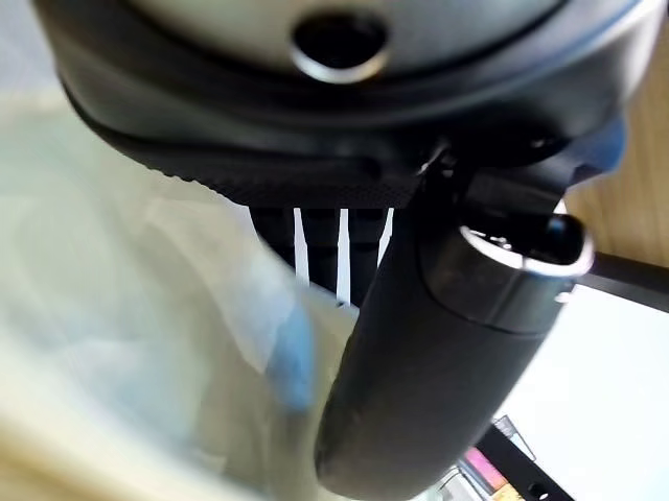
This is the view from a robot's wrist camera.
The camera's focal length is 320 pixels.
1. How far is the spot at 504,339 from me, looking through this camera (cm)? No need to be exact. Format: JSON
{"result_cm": 6}
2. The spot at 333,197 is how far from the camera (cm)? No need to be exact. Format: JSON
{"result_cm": 8}
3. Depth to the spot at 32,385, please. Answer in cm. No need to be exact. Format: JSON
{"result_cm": 12}
